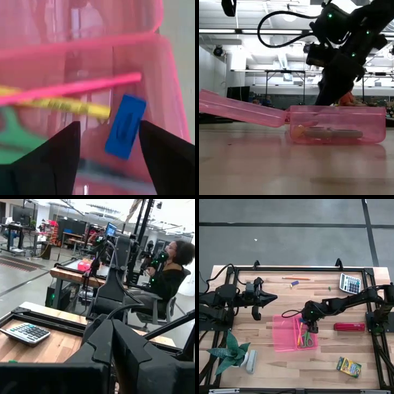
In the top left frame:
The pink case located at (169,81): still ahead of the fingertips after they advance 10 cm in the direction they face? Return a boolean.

False

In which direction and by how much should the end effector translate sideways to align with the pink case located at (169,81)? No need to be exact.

2 in right

